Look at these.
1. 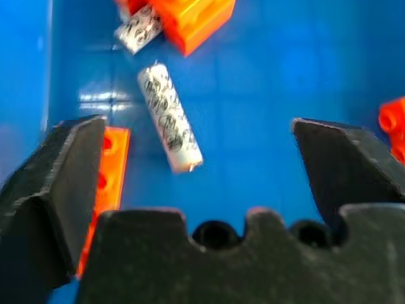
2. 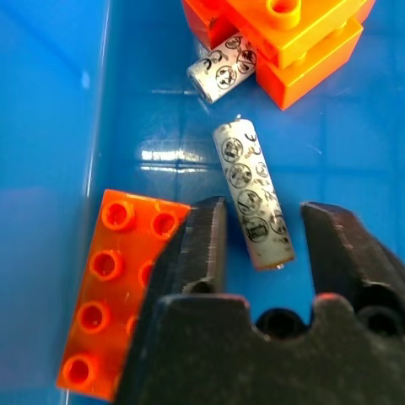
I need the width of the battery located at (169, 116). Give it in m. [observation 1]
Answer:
0.015
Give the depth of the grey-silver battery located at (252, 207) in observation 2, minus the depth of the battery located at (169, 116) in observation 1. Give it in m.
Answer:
-0.036
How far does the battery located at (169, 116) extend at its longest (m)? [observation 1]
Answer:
0.052
